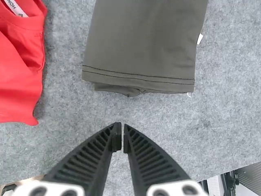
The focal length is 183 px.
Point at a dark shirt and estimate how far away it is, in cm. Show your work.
Position in the image: (142, 45)
Edge pixels: (86, 48), (195, 48)
Span in the image = 195 - 86 = 109 px
True span ≈ 14.8 cm
Distance from the camera = focal length * true span / span in the image = 183 * 14.8 / 109 = 24.8 cm
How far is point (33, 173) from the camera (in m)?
0.265
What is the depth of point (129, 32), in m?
0.250
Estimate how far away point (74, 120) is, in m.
0.269
